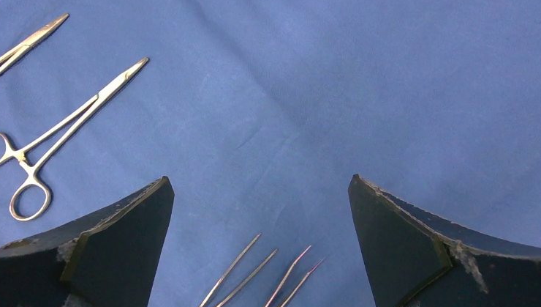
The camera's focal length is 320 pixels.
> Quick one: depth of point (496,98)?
It's 0.218 m away.
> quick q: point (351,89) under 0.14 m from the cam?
No
